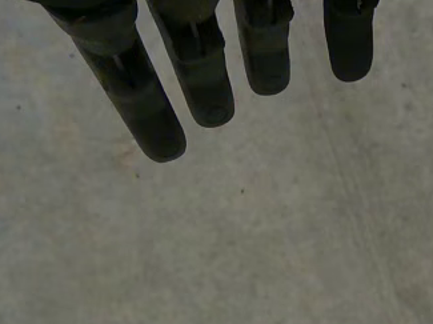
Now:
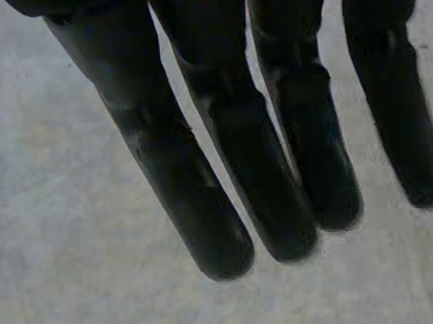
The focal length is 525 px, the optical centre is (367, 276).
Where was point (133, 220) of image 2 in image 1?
[104, 258]
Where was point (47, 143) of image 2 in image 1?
[3, 190]
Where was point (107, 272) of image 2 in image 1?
[83, 312]
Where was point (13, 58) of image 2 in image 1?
out of view
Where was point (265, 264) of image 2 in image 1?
[240, 285]
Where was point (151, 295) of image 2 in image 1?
out of view
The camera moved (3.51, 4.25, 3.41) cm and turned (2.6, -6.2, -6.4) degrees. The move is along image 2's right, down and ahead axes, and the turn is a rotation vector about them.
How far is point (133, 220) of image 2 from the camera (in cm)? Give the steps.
Match in image 1: (104, 258)
Lens distortion: small
Corrected for the turn = (104, 258) rotated by (-2.6, 6.2, 6.4) degrees = (174, 257)
Parallax in x = 174 - 133 = 41 px
Pixels from centre = 174 - 367 = -193 px
Depth = (focal length * move right - pixels from centre * move ahead) / parallax = (525 * 3.51 - (-193) * 3.41) / 41 = (1842.75 - (-658.13)) / 41 = 2500.88 / 41 = 61.0 cm
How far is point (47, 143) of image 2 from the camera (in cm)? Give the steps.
Match in image 1: (3, 190)
Lens distortion: too large to triangulate
Estimated depth: about 59.3 cm
